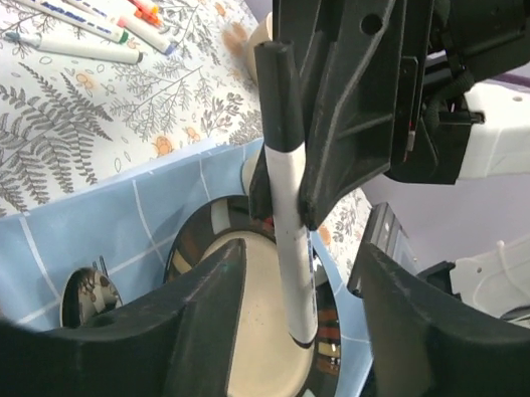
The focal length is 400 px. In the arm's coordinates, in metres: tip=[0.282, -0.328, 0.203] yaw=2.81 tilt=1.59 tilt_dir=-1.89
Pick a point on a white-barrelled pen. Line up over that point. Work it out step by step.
White-barrelled pen: at (56, 44)
Spot straight below the gripper: (69, 351)
Offset right in the picture ≈ -0.100 m
Offset up in the picture ≈ 0.205 m
Picture right, in the arm's axes = (cos(yaw), sin(yaw)) = (cos(2.81), sin(2.81)) = (-0.946, 0.326)
Picture up, in the arm's axes = (-sin(yaw), cos(yaw)) = (-0.326, -0.946)
Move = offset right · picture right + offset up · picture up = -0.100 · (-0.946, 0.326) + 0.205 · (-0.326, -0.946) = (0.028, -0.227) m
New position = tip + move = (0.282, -0.328) + (0.028, -0.227) = (0.310, -0.555) m
Distance to move = √(0.028² + (-0.227)²) = 0.229 m
Lined up before moving (within 0.02 m)? 0.229 ≥ 0.02, so no
